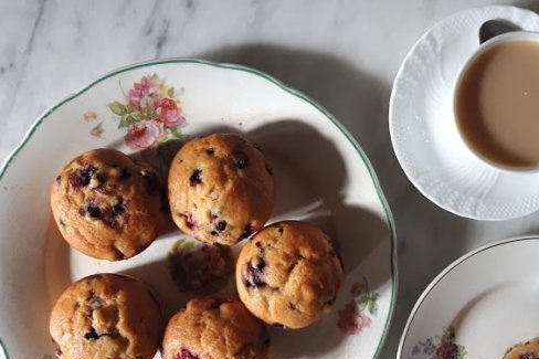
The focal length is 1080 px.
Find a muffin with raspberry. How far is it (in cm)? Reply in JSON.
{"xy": [107, 204], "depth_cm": 66.6}
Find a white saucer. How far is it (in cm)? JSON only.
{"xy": [442, 138], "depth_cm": 69.5}
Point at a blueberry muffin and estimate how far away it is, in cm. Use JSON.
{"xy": [106, 327], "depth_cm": 67.2}
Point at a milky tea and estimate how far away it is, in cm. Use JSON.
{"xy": [518, 104], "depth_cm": 67.0}
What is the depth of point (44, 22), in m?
0.726
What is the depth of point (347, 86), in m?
0.723
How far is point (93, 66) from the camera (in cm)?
72.5
